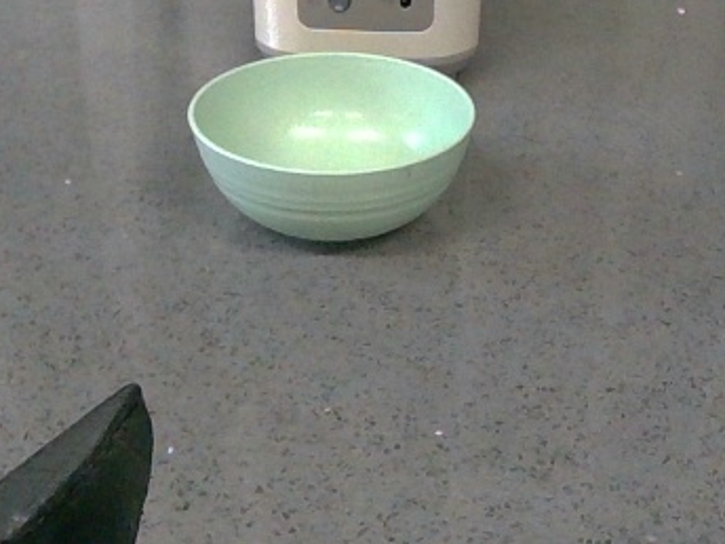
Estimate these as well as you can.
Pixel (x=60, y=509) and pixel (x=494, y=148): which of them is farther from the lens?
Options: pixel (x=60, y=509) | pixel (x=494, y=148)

pixel (x=494, y=148)

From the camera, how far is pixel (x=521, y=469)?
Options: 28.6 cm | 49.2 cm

28.6 cm

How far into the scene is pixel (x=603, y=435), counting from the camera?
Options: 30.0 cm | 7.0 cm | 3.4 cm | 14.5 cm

30.0 cm

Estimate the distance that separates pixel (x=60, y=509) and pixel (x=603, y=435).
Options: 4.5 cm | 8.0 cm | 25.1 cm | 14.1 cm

25.1 cm

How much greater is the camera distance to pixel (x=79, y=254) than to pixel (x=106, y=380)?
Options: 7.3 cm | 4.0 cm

7.3 cm

